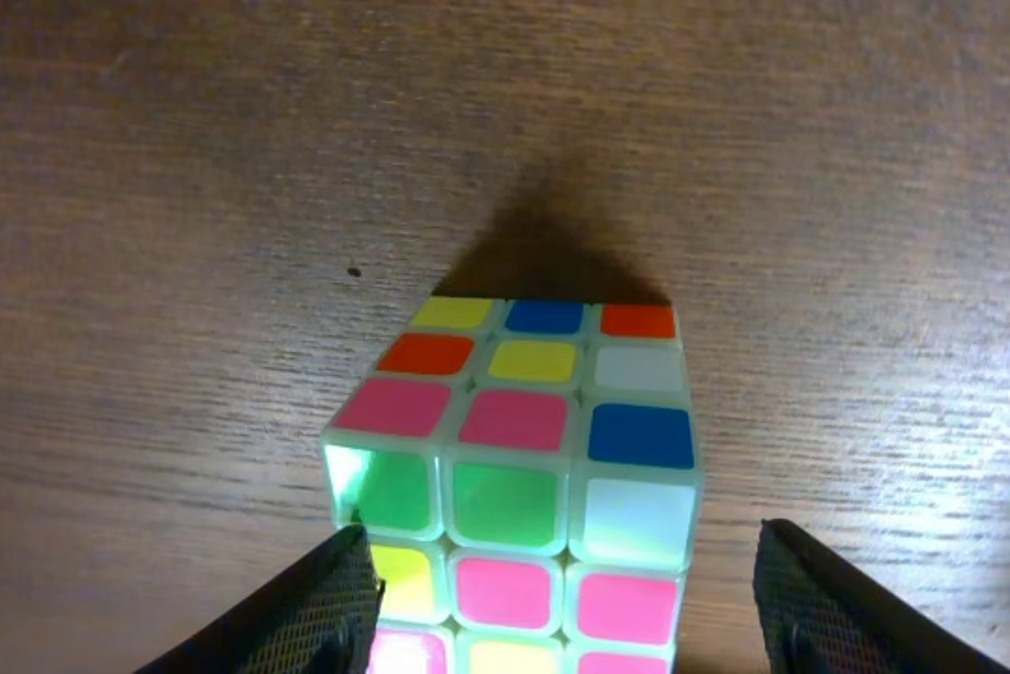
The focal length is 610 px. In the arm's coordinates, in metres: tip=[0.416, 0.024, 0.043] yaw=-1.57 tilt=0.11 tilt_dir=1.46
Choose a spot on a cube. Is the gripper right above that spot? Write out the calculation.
Cube: pixel (505, 586)
Spot straight below the gripper: (566, 553)
Offset right in the image ≈ -0.010 m
Offset up in the image ≈ -0.006 m
Image right, in the arm's axes = (cos(yaw), sin(yaw)) = (cos(-1.57), sin(-1.57)) = (0.001, -1.000)
Image up, in the arm's axes = (-sin(yaw), cos(yaw)) = (1.000, 0.001)
Move = offset right × image right + offset up × image up = -0.010 × (0.001, -1.000) + (-0.006) × (1.000, 0.001) = (-0.006, 0.010) m
New position = tip + move = (0.416, 0.024) + (-0.006, 0.010) = (0.410, 0.034) m
Distance to move = √((-0.006)² + 0.010²) = 0.012 m
Lined up (within 0.02 m)? 0.012 < 0.02, so yes
